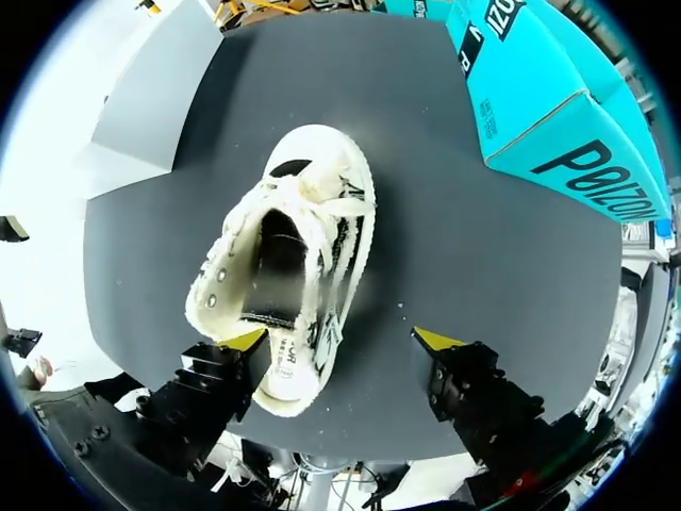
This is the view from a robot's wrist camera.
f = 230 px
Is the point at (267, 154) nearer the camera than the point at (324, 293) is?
No.
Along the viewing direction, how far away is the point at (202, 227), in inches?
About 8.6 inches.
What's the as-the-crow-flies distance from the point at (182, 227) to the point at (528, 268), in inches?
About 16.0 inches.
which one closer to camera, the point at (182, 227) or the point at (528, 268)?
The point at (528, 268).
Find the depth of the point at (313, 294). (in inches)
About 4.7 inches.
